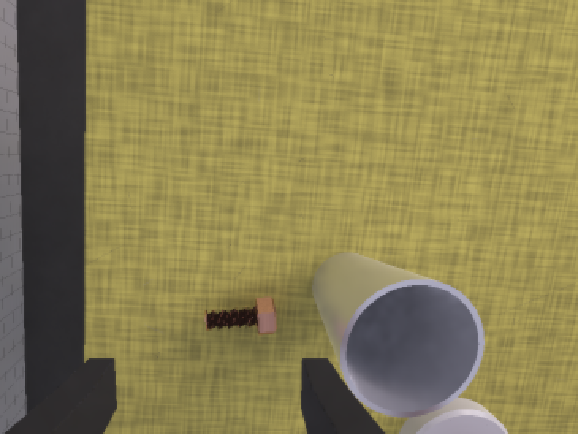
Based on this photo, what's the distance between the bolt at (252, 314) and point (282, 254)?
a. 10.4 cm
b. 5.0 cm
b.
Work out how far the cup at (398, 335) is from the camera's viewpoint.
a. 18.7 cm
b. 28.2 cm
b.
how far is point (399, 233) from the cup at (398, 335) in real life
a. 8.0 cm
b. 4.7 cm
a.
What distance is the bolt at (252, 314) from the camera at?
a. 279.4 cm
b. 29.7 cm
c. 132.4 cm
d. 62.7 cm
b.
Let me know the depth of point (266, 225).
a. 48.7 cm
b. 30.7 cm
b.
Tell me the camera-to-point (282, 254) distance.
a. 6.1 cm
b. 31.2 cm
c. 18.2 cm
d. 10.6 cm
b.
